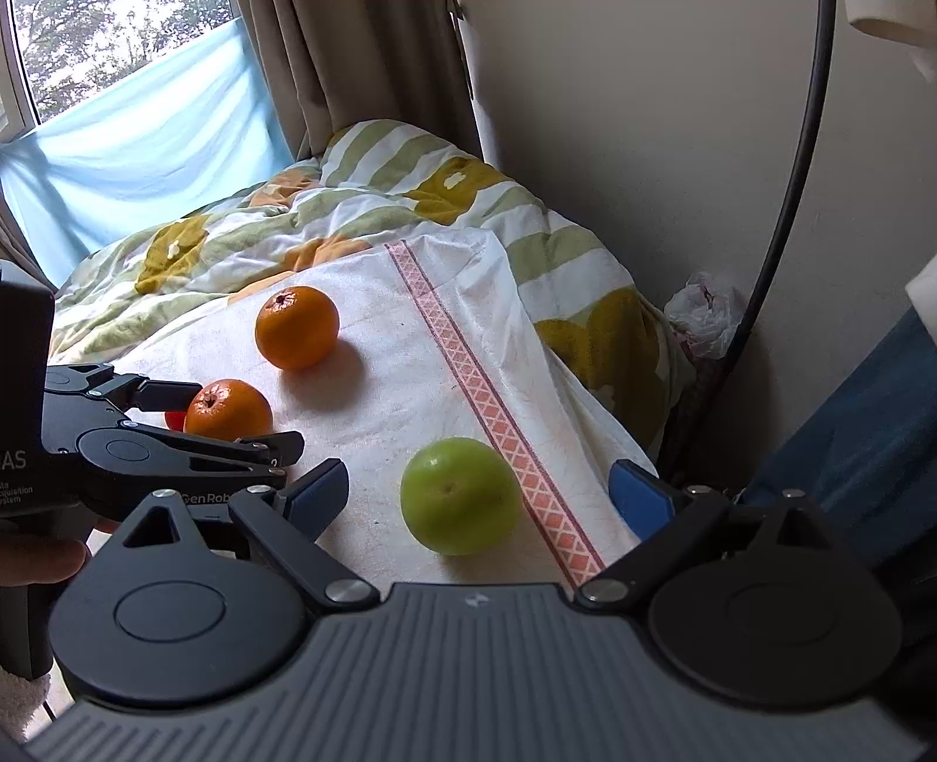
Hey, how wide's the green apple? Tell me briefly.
roughly 5.0 centimetres

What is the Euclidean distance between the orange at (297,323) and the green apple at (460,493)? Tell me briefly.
About 16.9 centimetres apart.

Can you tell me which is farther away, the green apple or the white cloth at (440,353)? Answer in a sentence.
That's the white cloth.

